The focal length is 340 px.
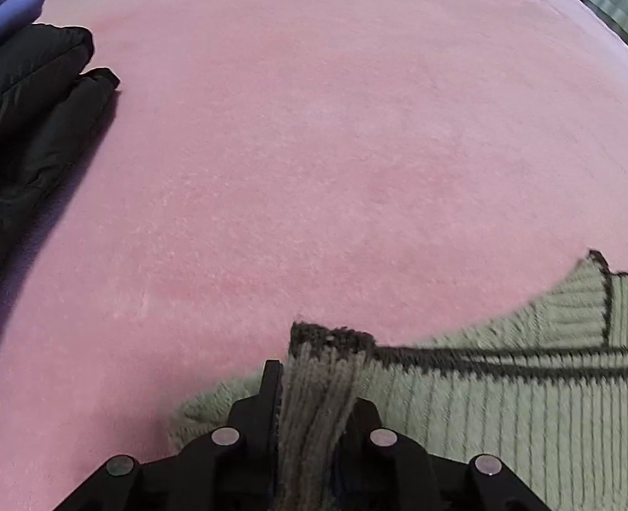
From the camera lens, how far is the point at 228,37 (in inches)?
9.51

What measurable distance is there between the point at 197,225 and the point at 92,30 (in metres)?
0.355

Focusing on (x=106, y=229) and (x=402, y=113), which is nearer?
(x=106, y=229)

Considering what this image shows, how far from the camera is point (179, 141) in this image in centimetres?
18.3

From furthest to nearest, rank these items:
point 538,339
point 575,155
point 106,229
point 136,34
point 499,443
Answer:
point 136,34, point 575,155, point 106,229, point 538,339, point 499,443

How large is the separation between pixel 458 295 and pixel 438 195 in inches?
2.13

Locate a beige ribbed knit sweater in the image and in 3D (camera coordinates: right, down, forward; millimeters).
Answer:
[549, 426], at (100, 68, 105)

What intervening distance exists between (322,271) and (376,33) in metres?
0.229

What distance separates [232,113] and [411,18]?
0.224 m

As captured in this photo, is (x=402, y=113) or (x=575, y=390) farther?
(x=402, y=113)

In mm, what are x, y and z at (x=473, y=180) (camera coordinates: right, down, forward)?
(89, -43, 173)

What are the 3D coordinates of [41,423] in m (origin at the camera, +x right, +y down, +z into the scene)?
(-0.130, 0.077, 0.109)

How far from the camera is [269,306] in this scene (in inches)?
5.51

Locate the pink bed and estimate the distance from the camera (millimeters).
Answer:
[298,130], 186 millimeters

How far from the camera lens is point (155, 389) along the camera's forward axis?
12.2 cm

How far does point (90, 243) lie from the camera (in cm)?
15.2

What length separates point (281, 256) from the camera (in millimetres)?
150

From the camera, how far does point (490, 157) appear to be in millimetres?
183

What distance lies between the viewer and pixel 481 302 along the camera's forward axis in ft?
0.463
